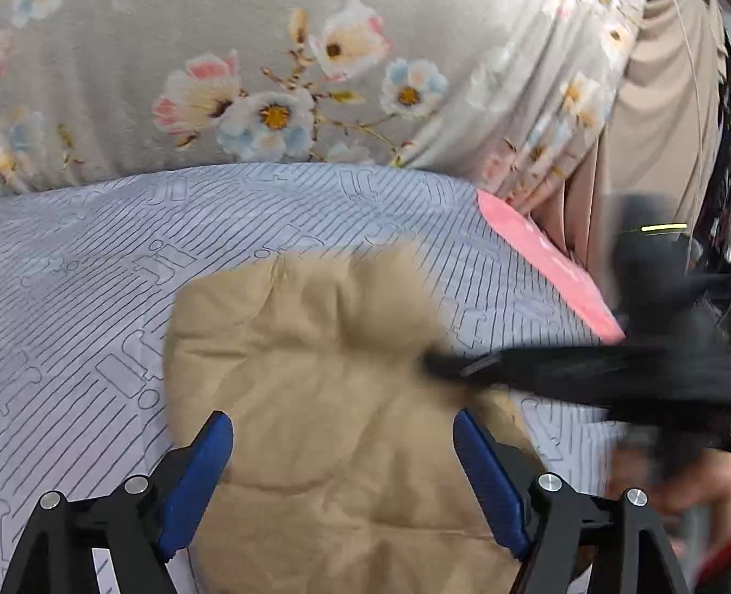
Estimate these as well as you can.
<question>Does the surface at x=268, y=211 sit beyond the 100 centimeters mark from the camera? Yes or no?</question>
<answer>No.</answer>
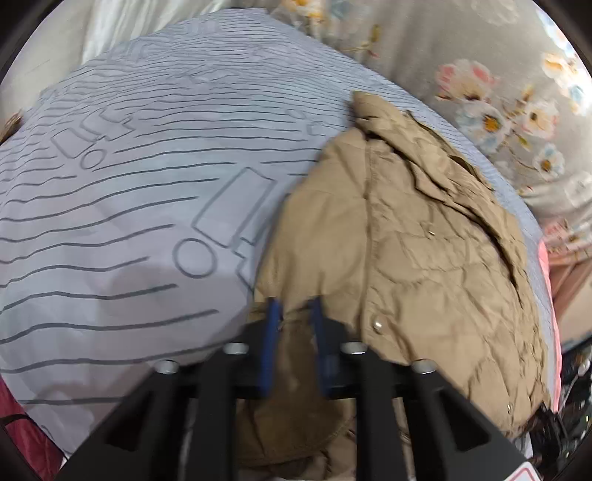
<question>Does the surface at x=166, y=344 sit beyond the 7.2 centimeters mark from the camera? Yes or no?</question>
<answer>Yes.</answer>
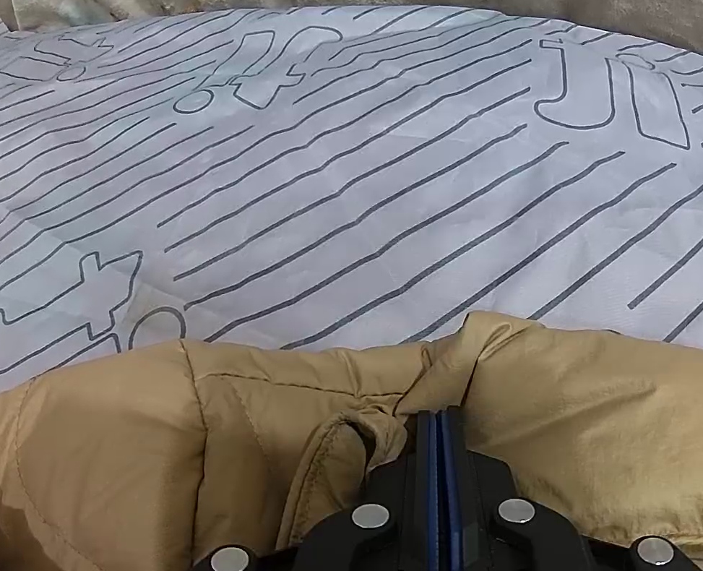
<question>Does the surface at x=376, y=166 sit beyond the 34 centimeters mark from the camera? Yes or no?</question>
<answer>No.</answer>
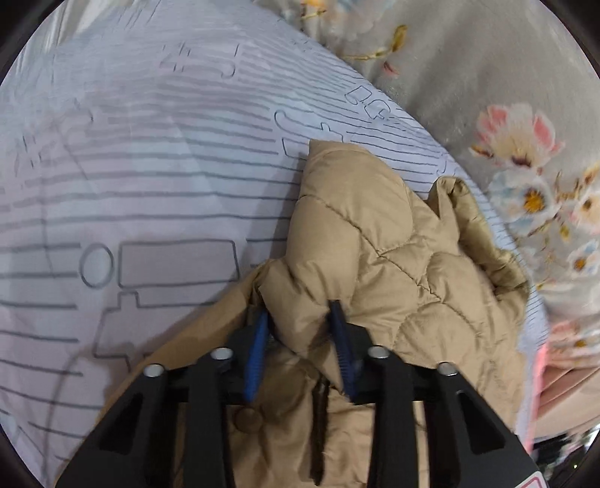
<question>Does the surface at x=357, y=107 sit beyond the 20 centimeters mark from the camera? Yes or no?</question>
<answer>Yes.</answer>
